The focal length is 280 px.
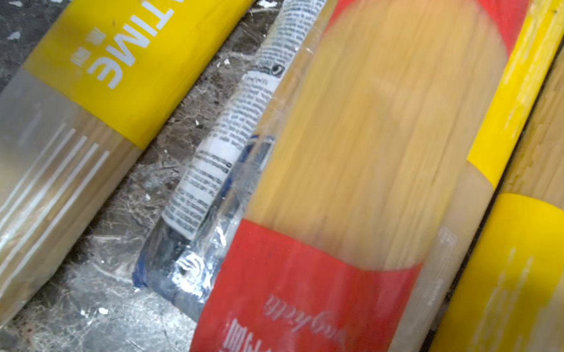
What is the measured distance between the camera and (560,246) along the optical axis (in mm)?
115

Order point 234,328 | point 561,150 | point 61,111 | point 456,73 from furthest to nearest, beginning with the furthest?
point 61,111 → point 561,150 → point 456,73 → point 234,328

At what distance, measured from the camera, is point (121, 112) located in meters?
0.157

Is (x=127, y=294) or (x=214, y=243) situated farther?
(x=127, y=294)

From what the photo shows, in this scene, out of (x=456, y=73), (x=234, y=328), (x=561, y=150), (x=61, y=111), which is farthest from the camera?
(x=61, y=111)

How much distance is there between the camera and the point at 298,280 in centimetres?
8.3

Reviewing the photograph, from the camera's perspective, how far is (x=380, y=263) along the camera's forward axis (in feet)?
0.297

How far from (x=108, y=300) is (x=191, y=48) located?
143mm

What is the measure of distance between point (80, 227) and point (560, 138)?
25.7 centimetres

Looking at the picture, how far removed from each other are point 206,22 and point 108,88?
0.064m

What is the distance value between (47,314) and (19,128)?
0.096 m

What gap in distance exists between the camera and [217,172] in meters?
0.133

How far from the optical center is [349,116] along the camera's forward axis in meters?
0.102

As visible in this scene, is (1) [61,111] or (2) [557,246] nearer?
(2) [557,246]

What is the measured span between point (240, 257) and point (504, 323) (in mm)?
121

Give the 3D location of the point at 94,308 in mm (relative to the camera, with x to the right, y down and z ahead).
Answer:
(-106, 71, 158)

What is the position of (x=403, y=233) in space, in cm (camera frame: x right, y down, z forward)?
(4.4, 2.0, 9.5)

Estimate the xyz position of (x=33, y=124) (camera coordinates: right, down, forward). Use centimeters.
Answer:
(-12.5, -2.3, 15.4)

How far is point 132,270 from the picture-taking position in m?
0.162

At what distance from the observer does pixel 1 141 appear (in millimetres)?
154

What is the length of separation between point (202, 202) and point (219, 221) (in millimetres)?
12

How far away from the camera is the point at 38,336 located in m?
0.158

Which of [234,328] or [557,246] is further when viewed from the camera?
[557,246]
